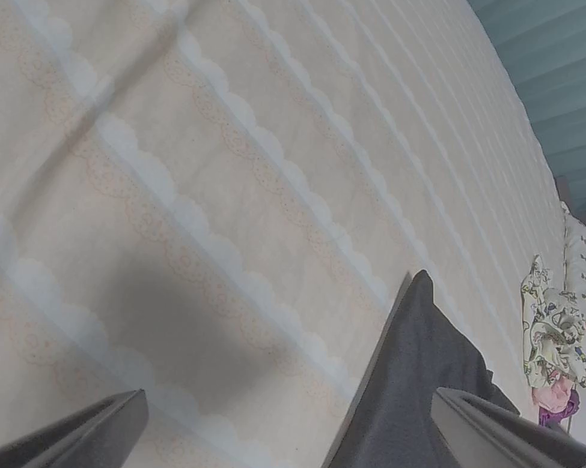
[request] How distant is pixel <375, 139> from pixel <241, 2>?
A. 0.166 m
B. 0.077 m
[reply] A.
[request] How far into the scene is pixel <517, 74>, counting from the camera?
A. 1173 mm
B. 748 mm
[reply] A.
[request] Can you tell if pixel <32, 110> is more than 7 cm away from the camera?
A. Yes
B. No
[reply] A.
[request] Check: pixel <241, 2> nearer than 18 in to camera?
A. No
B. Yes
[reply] B.
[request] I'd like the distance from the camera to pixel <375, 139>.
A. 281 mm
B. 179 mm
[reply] A.
